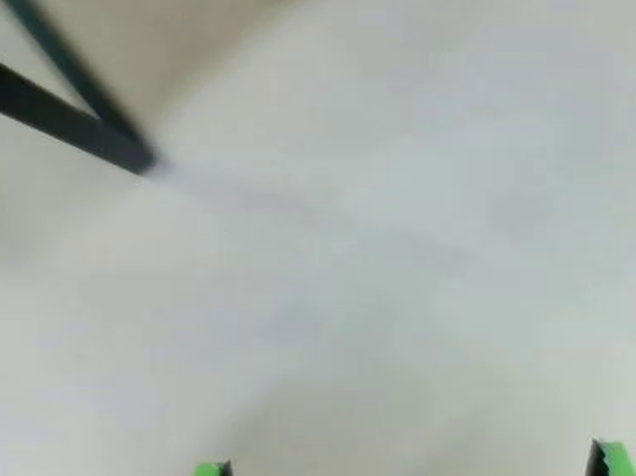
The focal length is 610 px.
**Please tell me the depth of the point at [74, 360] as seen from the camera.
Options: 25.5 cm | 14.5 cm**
25.5 cm

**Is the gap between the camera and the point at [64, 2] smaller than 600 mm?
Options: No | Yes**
Yes

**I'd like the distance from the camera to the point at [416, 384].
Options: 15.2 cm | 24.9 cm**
24.9 cm

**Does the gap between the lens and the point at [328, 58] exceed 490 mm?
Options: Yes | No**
No

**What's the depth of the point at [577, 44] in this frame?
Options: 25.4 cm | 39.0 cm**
25.4 cm

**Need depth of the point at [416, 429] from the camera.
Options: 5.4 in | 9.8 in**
9.8 in

